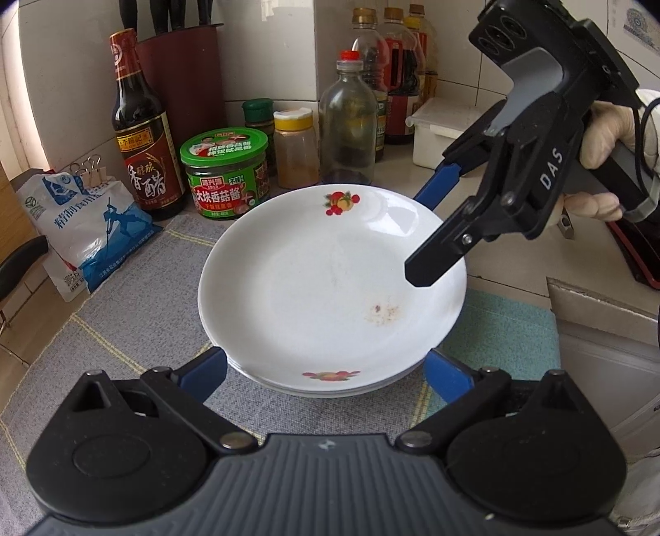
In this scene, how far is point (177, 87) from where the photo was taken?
0.297 metres

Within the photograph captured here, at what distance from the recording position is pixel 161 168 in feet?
1.008

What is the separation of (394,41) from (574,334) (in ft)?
1.717

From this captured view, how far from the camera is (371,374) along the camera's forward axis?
15.2 centimetres

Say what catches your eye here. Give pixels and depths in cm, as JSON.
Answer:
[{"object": "grey mat", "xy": [136, 313], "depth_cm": 23.9}, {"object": "top plate", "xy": [330, 284], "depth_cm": 23.7}]

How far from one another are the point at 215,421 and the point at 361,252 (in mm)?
199

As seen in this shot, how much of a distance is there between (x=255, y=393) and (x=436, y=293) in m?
0.136

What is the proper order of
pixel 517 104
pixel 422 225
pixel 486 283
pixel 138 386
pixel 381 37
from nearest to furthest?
pixel 138 386 → pixel 517 104 → pixel 422 225 → pixel 486 283 → pixel 381 37

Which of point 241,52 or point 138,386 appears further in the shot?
point 241,52

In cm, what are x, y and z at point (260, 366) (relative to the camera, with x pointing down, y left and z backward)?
(5.0, 3.6, -16.2)

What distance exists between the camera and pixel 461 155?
201 millimetres

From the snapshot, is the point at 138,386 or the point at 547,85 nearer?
the point at 138,386

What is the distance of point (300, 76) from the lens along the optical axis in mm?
335

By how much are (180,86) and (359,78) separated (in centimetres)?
22.0

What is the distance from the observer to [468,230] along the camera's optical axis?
0.410 feet

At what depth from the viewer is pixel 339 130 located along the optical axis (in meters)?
0.318

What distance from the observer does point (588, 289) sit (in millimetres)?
251

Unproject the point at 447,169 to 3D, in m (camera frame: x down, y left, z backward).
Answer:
(-0.084, -0.096, -0.219)
